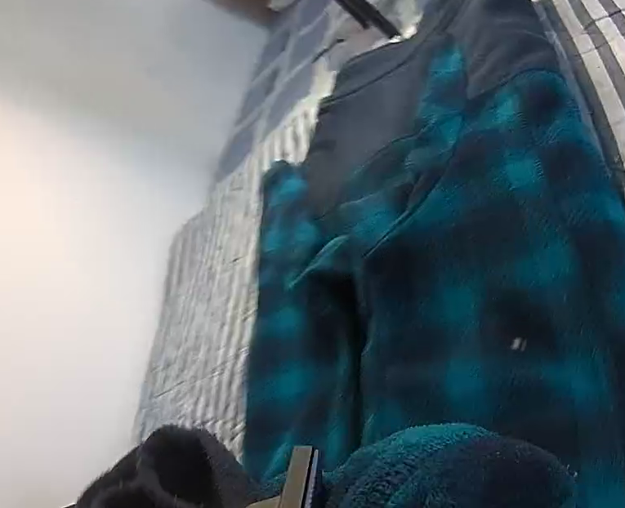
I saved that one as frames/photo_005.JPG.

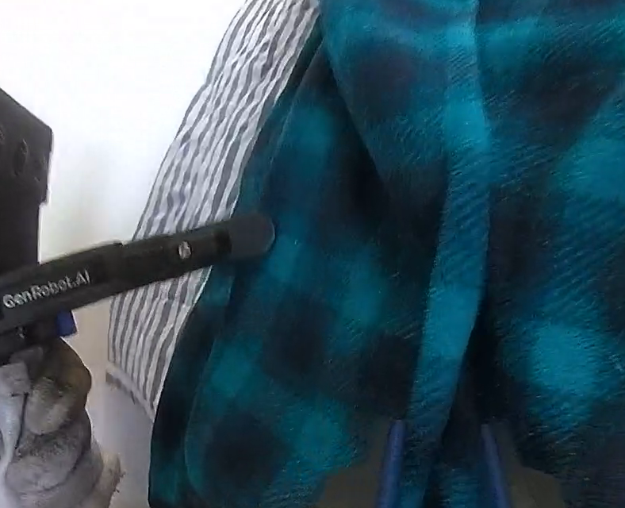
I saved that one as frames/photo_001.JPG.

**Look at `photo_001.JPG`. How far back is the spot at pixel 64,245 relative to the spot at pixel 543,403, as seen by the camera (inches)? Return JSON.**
{"answer_in": 15.1}

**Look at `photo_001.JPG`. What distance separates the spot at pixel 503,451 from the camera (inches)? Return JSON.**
{"answer_in": 3.6}

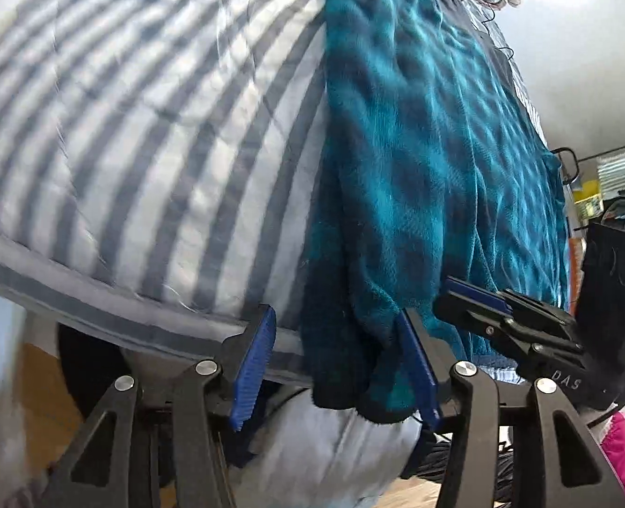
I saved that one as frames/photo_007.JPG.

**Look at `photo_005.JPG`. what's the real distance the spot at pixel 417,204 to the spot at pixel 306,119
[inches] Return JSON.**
{"answer_in": 13.2}

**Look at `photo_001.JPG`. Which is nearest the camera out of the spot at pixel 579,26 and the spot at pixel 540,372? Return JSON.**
{"answer": "spot at pixel 540,372"}

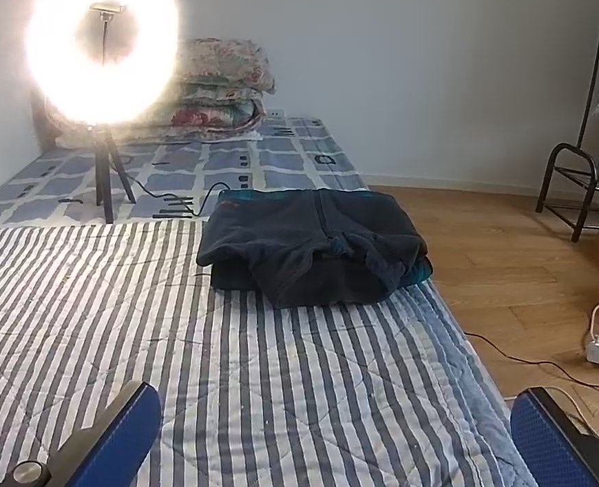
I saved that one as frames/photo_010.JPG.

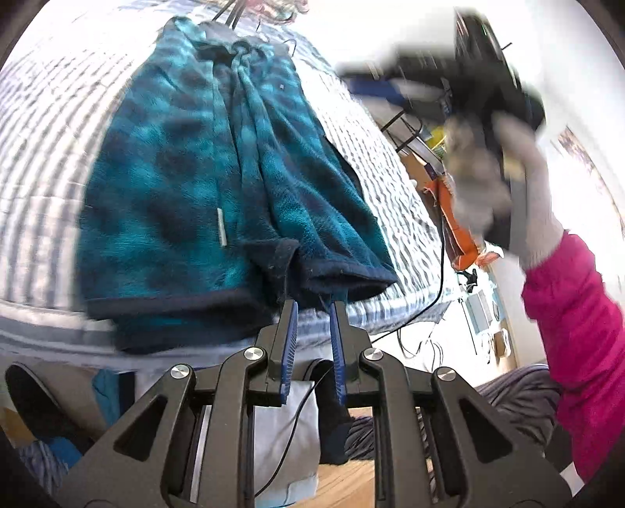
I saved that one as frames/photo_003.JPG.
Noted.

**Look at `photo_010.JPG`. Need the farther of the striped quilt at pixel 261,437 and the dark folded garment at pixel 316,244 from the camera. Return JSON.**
{"answer": "dark folded garment"}

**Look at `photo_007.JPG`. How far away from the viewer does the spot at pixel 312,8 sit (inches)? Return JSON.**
{"answer_in": 6.0}

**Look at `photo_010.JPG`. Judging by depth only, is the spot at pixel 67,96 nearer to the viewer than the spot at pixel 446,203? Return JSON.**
{"answer": true}

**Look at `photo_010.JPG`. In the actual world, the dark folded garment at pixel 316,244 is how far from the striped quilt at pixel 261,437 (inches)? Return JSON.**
{"answer_in": 10.8}

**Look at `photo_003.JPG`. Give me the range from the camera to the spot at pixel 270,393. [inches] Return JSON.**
{"answer_in": 2.5}

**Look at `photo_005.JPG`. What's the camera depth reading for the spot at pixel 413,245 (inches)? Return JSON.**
{"answer_in": 10.3}

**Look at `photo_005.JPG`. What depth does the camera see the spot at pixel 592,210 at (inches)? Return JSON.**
{"answer_in": 8.0}

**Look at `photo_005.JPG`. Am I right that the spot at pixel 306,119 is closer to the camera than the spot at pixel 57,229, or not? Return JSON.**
{"answer": true}

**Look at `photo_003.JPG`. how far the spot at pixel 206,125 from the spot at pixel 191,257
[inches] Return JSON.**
{"answer_in": 5.7}

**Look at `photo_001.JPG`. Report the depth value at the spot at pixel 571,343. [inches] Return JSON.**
{"answer_in": 4.2}

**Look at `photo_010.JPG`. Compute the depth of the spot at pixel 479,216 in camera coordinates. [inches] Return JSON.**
{"answer_in": 67.7}

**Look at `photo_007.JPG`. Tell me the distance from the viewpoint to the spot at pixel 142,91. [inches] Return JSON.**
{"answer_in": 3.4}

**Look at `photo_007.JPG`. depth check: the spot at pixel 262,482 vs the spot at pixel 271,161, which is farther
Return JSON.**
{"answer": "spot at pixel 262,482"}

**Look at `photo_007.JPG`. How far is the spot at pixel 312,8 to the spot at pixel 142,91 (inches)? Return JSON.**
{"answer_in": 5.7}

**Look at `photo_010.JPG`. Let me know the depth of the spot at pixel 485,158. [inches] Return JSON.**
{"answer_in": 76.4}

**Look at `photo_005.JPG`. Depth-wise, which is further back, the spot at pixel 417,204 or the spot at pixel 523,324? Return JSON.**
{"answer": "spot at pixel 417,204"}

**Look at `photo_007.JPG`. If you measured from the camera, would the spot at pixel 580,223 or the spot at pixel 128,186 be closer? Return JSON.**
{"answer": "spot at pixel 128,186"}

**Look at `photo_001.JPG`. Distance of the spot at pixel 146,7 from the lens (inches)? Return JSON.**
{"answer_in": 19.0}

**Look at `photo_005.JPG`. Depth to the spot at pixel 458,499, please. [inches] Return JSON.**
{"answer_in": 3.2}

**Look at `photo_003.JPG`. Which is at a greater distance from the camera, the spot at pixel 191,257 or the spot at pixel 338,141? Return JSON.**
{"answer": "spot at pixel 338,141"}

